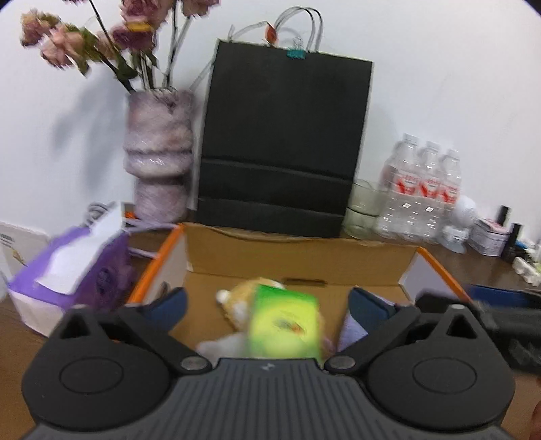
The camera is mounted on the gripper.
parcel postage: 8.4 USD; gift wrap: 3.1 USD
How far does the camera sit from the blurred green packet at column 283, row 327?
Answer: 0.162 metres
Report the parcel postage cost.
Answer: 8.4 USD
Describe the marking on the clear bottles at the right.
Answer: red marking on the labels
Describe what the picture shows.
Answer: A black gripper holds a blurry green item in front of an open brown box on a dark table, with a tall black object, a vase of flowers and clear bottles behind it.
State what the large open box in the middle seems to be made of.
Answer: It seems to be made of brown cardboard.
